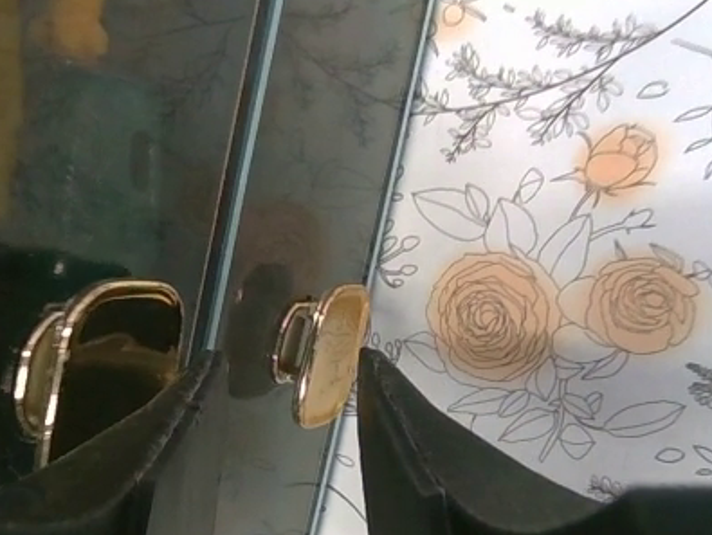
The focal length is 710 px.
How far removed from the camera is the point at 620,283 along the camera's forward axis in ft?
0.650

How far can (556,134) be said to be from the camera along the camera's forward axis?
0.206m

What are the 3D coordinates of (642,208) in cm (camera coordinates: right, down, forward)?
(7.6, -1.6, 19.6)

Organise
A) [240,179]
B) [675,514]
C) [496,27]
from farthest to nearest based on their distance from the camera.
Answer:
[496,27]
[240,179]
[675,514]

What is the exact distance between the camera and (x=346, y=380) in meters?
0.197

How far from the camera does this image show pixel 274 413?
19.6cm

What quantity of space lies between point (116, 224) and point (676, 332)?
0.477 ft

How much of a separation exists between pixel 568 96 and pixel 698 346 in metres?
0.076

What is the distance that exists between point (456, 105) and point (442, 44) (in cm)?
2.0

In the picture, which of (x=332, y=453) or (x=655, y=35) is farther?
(x=332, y=453)

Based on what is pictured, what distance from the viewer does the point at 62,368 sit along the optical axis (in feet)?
0.367

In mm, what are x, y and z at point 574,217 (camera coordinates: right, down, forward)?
(61, -14, 204)

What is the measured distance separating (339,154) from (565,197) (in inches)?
2.55

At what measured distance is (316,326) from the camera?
0.179 metres

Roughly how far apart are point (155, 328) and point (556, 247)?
12.2 cm

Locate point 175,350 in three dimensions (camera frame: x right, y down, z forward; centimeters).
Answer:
(-3.6, 1.6, 13.7)

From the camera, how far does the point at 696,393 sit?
0.190 m

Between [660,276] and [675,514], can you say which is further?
[660,276]

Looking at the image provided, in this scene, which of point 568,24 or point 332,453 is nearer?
point 568,24

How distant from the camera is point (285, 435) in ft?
0.677

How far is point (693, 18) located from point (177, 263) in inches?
5.81

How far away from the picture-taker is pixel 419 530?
7.4 cm

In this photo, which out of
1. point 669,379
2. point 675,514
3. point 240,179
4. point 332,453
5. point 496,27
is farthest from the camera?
point 332,453
